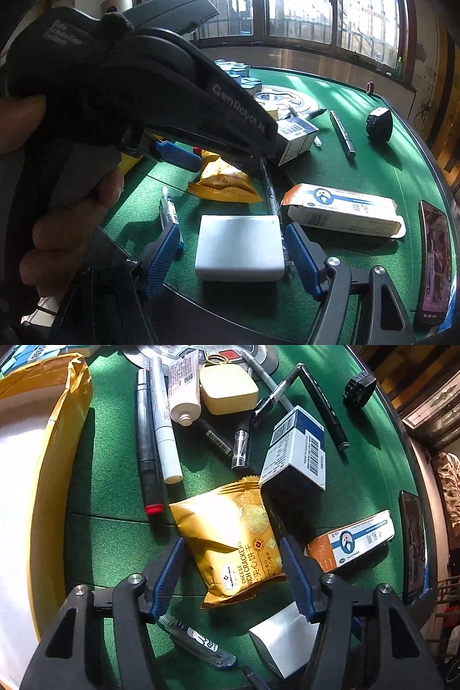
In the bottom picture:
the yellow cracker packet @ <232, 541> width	5 centimetres
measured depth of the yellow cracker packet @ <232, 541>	12 centimetres
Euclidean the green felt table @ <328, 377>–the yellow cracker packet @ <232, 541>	33 centimetres
